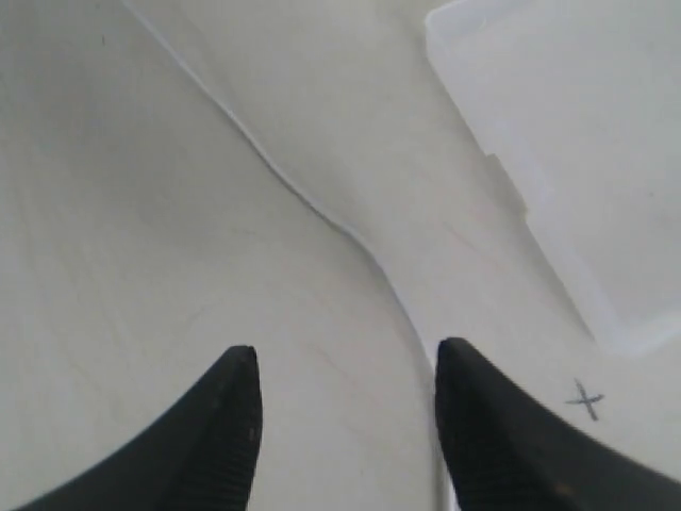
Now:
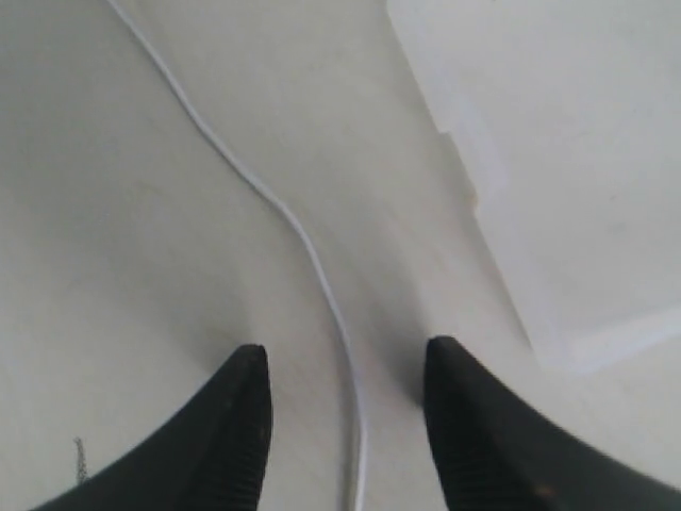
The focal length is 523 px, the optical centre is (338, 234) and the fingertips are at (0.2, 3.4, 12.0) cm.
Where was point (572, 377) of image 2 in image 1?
[634, 359]
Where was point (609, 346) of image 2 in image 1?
[664, 329]
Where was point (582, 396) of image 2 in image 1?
[645, 376]
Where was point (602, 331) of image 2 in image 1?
[657, 316]
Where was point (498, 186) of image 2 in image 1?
[544, 196]
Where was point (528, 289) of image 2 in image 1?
[583, 285]
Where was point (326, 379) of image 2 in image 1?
[410, 382]
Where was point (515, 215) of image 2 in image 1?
[563, 220]
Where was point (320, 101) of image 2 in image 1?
[377, 141]
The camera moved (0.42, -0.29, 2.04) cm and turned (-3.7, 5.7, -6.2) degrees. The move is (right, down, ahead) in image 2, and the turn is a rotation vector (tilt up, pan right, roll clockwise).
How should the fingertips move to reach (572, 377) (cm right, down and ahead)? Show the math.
In image 1: (634, 359)
Lens distortion: small
With the camera's turn undone = (634, 359) rotated by (3.7, -5.7, 6.2) degrees = (553, 345)
Shift in y = 345 - 377 = -32 px
Pixels from centre = 345 - 234 = 111 px
Depth = (focal length * move down - pixels from centre * move ahead) / shift = (523 * (-0.29) - 111 * 2.04) / (-32) = (-151.67 - 226.44) / (-32) = -378.11 / (-32) = 11.8 cm
Right of the camera = (x - centre x) * depth / focal length = (572 - 338) * 11.8 / 523 = 5.3 cm
Down from the camera = (y - centre y) * depth / focal length = (377 - 234) * 11.8 / 523 = 3.2 cm
From the fingertips = (right, down, depth) - fingertips = (5.3, 3.2, 11.8) - (0.2, 3.4, 12.0) = (5.1, -0.2, -0.2) cm
Is that point where the fingertips would close? no
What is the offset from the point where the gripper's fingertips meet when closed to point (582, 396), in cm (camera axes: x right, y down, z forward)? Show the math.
In image 1: (645, 376)
Lens distortion: small
With the camera's turn undone = (645, 376) rotated by (3.7, -5.7, 6.2) degrees = (561, 362)
Shift in y = 362 - 396 = -34 px
Pixels from centre = 362 - 234 = 128 px
Depth = (focal length * move down - pixels from centre * move ahead) / shift = (523 * (-0.29) - 128 * 2.04) / (-34) = (-151.67 - 261.12) / (-34) = -412.79 / (-34) = 12.1 cm
Right of the camera = (x - centre x) * depth / focal length = (582 - 338) * 12.1 / 523 = 5.6 cm
Down from the camera = (y - centre y) * depth / focal length = (396 - 234) * 12.1 / 523 = 3.7 cm
From the fingertips = (right, down, depth) - fingertips = (5.6, 3.7, 12.1) - (0.2, 3.4, 12.0) = (5.4, 0.3, 0.1) cm
Is that point where the fingertips would close? no
